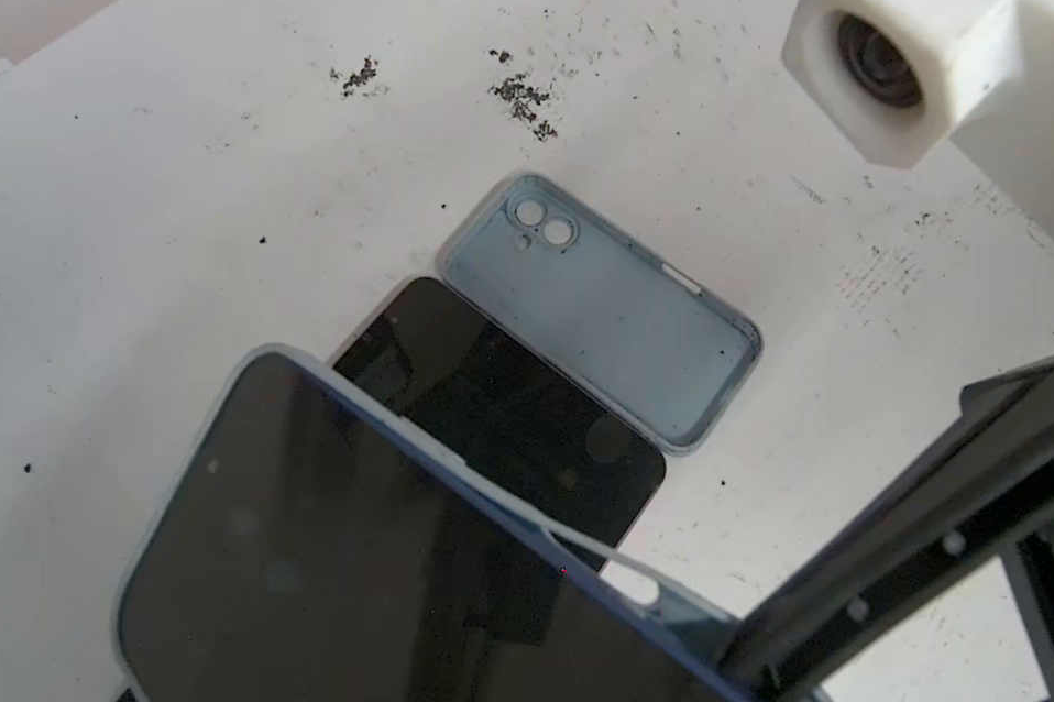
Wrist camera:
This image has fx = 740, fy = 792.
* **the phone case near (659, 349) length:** 15 cm
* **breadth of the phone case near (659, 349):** 8 cm
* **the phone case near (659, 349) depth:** 35 cm
